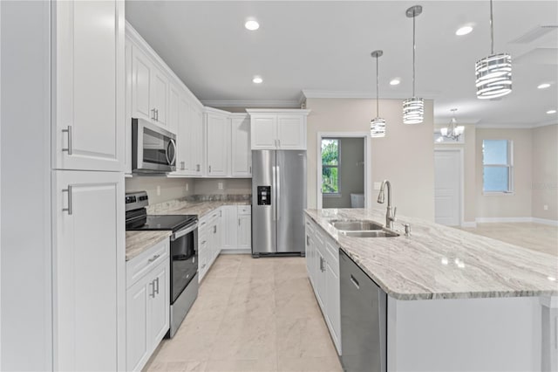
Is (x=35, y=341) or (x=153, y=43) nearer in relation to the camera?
(x=35, y=341)

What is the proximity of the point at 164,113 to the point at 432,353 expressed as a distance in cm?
300

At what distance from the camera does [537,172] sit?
7402 mm

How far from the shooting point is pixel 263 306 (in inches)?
107

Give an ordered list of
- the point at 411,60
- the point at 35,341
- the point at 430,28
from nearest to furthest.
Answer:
the point at 35,341 < the point at 430,28 < the point at 411,60

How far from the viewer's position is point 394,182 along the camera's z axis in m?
4.79

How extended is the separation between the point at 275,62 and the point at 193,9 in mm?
1301

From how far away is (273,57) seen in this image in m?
3.31

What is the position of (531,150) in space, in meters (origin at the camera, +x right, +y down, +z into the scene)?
(7.18, -1.00, 7.56)

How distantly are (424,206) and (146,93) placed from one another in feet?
15.4

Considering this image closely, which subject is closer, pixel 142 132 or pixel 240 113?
pixel 142 132

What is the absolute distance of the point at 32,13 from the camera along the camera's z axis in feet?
3.12

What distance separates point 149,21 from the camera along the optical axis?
2.56 metres

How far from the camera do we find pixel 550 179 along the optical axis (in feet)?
23.3

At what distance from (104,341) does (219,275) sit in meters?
2.37

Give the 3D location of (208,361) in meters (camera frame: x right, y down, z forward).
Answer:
(-0.51, 1.26, 1.92)

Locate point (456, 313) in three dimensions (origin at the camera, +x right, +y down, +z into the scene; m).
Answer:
(0.70, 0.50, 1.05)

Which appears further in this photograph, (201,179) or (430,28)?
(201,179)

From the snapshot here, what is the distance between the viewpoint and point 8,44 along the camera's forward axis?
970 mm

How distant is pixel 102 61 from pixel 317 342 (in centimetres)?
233

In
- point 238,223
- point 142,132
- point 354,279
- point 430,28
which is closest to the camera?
point 354,279

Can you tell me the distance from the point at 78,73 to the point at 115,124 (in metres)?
0.33

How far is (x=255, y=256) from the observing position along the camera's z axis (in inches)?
176
